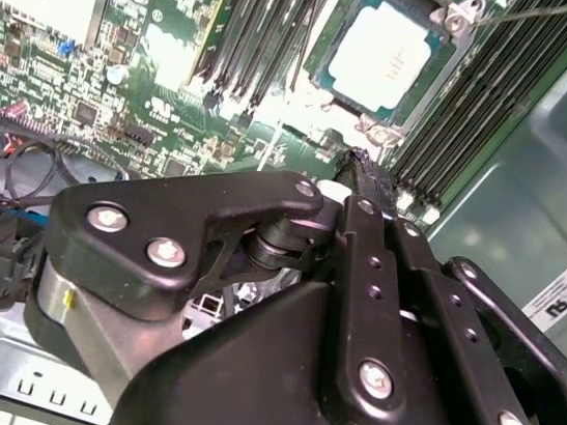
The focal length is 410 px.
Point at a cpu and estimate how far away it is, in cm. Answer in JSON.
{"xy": [383, 59], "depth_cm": 21.7}
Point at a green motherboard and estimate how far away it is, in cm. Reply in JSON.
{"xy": [157, 48], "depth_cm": 22.4}
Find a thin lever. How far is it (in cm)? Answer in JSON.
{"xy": [539, 10], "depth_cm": 20.9}
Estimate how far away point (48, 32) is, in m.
0.219
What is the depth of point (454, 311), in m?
0.093
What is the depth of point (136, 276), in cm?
6.7
